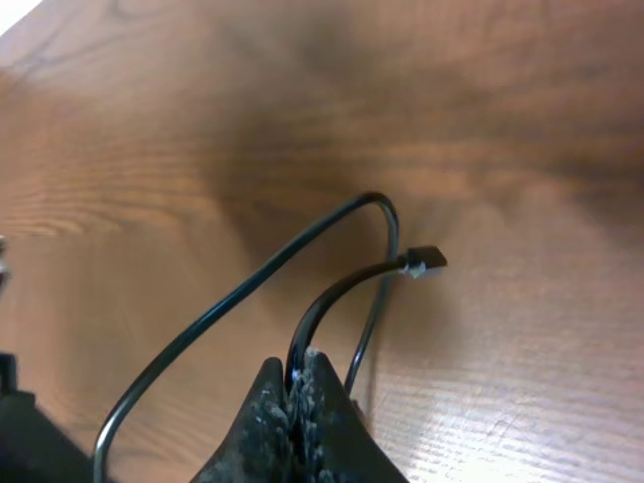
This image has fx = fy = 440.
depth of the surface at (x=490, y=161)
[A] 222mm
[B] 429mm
A
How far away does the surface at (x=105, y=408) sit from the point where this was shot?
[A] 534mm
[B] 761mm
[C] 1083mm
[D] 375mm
D
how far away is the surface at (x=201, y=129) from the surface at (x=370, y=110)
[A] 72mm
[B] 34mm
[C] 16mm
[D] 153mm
D
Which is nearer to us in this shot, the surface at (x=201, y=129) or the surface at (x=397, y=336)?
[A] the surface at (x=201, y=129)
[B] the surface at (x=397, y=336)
B
